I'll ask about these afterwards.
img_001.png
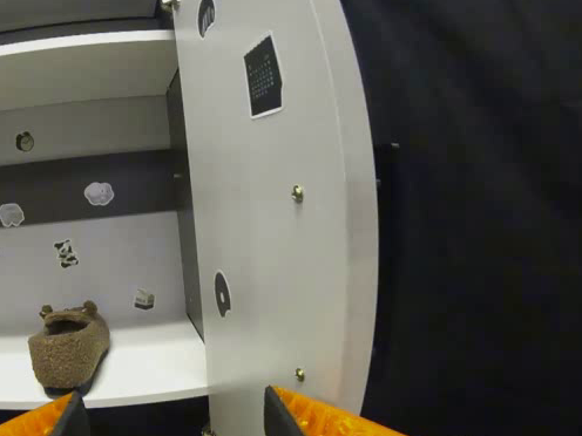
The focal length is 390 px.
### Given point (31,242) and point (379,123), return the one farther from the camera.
point (379,123)

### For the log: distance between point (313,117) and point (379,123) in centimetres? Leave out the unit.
105.9

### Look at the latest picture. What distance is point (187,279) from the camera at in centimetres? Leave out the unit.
63.5

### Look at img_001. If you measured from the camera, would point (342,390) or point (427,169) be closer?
point (342,390)

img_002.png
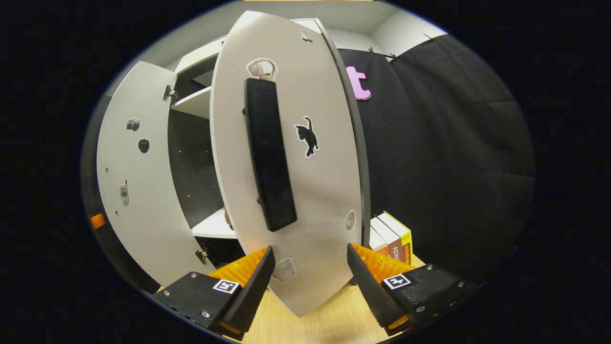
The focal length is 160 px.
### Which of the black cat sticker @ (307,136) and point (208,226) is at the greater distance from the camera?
point (208,226)

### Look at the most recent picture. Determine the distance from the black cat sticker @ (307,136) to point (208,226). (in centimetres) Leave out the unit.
45.1

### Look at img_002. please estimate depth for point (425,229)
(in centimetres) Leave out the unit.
76.9

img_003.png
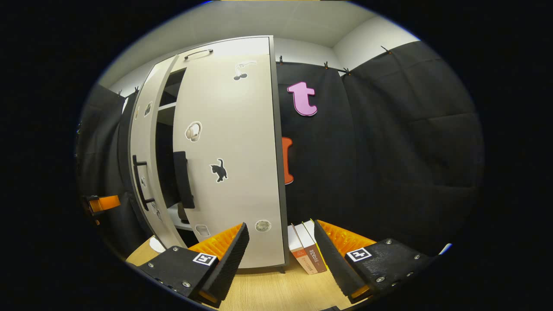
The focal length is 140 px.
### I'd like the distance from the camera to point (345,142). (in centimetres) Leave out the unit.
87.8

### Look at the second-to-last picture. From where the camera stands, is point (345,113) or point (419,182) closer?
point (345,113)

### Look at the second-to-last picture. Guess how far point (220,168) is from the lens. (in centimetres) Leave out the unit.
11.6

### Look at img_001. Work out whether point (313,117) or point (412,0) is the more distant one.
point (412,0)

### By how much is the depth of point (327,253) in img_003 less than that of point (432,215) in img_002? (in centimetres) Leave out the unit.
65.1

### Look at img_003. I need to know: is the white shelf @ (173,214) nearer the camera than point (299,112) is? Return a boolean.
true

